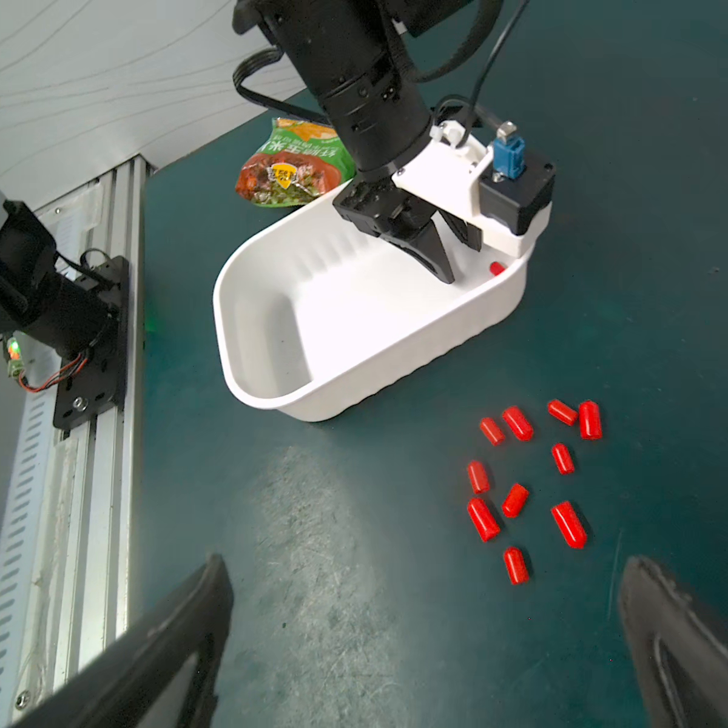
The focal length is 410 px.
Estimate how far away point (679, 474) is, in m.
0.258
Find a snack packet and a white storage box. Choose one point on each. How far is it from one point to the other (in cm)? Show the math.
Snack packet: at (301, 165), depth ≈ 43.3 cm
White storage box: at (333, 314), depth ≈ 39.1 cm
Difference in the image plane ≈ 15.8 cm
Depth difference = 43.3 - 39.1 = 4.2 cm
Total distance = sqrt(difference in the image plane^2 + depth difference^2) = sqrt(15.8^2 + 4.2^2) = 16.3 cm
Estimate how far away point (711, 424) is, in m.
0.266
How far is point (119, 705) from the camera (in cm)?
6.3
